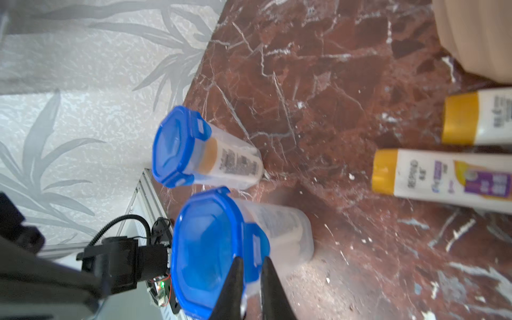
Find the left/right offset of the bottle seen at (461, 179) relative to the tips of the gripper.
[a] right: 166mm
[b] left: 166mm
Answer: a
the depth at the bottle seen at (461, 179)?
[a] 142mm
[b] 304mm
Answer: a
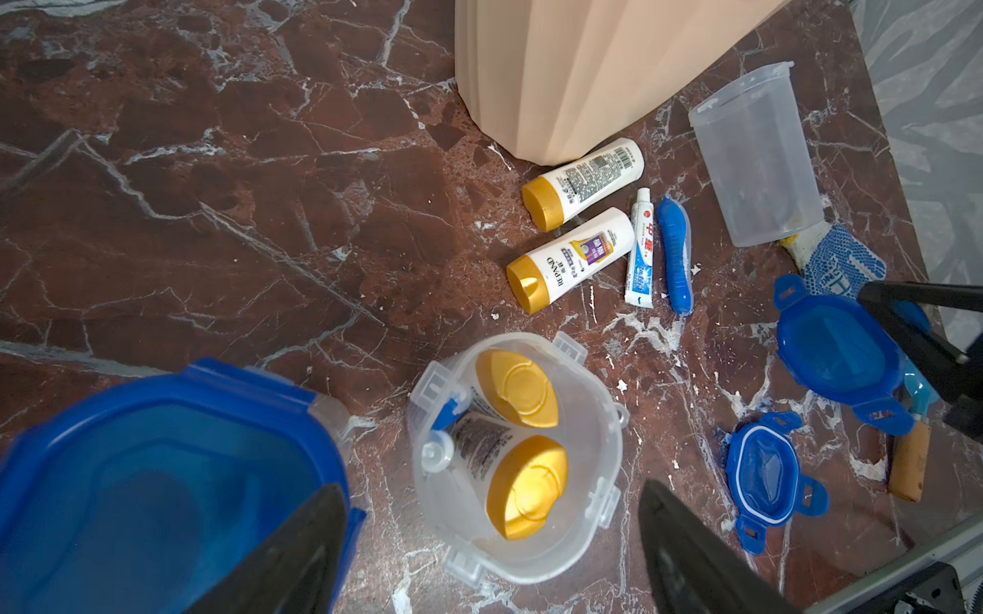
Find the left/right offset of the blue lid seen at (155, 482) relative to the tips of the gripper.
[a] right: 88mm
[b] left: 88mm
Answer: b
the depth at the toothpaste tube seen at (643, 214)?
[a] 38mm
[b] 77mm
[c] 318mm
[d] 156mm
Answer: c
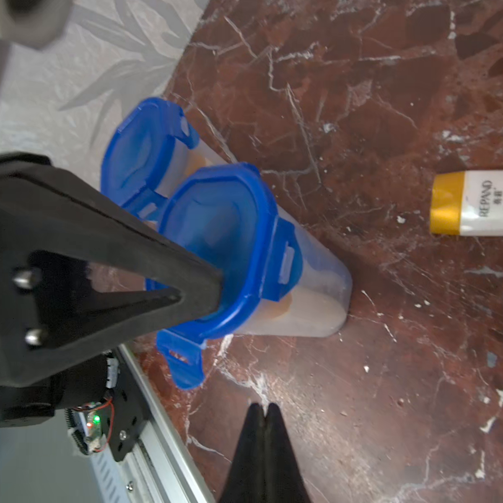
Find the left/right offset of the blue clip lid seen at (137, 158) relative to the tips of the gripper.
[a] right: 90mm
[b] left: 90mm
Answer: b
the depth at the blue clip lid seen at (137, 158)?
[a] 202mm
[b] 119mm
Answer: a
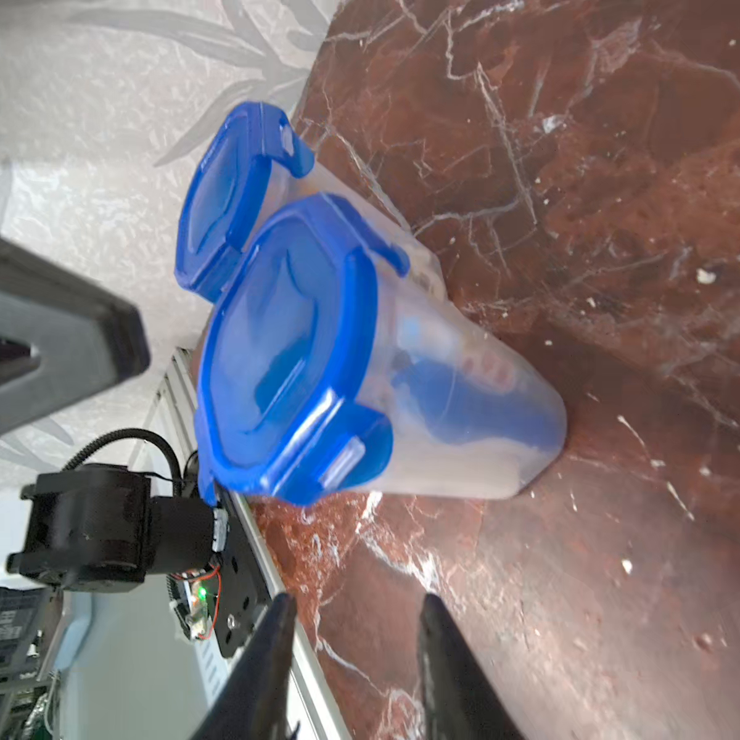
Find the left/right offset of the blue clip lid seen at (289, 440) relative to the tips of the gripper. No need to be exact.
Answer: Left: 16mm.
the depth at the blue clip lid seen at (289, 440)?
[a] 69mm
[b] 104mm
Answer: b
